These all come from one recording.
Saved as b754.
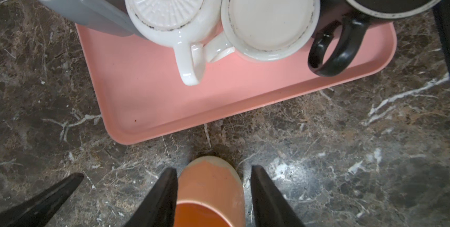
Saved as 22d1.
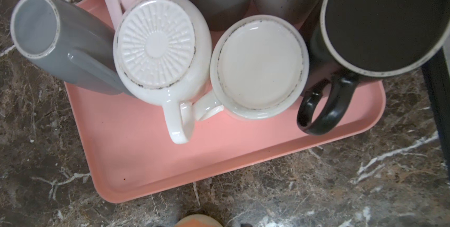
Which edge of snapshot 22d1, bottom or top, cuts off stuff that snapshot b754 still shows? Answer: bottom
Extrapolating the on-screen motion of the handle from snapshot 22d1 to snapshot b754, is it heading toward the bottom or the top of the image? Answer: the top
